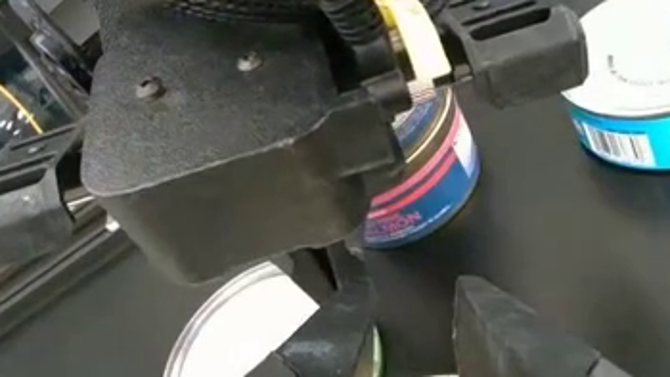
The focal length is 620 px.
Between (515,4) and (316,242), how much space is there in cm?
9.7

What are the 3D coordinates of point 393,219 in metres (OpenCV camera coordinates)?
(0.025, 0.013, 0.263)

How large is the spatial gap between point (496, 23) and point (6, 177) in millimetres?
141

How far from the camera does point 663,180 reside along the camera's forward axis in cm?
22.7

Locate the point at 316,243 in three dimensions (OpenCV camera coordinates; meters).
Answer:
(-0.004, 0.011, 0.128)

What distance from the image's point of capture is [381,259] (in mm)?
280

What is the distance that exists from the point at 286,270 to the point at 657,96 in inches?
5.71

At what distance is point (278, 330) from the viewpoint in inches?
10.90

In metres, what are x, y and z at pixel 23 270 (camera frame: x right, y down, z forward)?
(-0.220, 0.059, 0.449)

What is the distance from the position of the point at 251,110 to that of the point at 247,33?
22mm

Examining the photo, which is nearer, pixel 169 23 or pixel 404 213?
pixel 169 23

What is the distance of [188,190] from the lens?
0.113 metres

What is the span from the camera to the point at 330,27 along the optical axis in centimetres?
12.6

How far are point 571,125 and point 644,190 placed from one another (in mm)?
53

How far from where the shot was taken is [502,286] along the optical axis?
0.235 metres

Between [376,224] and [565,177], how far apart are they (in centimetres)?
8.2

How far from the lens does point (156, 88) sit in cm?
12.6

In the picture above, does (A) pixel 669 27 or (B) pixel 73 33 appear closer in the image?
(A) pixel 669 27

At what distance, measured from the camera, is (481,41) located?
171mm

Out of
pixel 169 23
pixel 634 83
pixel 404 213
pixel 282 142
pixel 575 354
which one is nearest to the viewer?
pixel 575 354

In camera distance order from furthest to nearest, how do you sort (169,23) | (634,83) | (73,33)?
(73,33), (634,83), (169,23)

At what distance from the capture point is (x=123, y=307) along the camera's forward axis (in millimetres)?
368

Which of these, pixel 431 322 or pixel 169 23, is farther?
pixel 431 322
